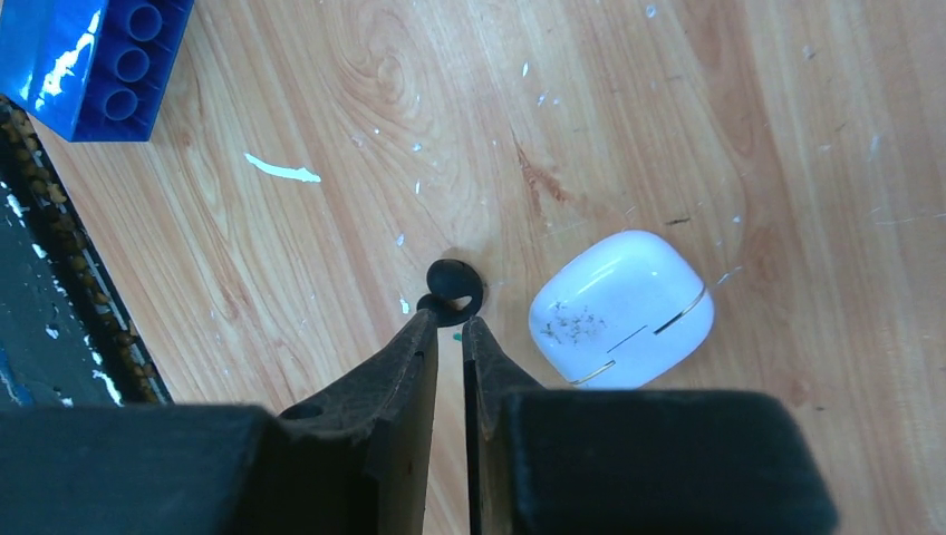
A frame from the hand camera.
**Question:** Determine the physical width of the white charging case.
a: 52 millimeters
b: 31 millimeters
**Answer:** a: 52 millimeters

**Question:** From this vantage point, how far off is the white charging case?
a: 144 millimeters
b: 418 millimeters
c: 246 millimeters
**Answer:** a: 144 millimeters

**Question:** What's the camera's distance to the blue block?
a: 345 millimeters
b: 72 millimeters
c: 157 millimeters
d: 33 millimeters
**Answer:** c: 157 millimeters

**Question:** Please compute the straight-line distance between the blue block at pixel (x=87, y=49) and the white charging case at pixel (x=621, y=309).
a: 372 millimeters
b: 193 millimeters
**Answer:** b: 193 millimeters

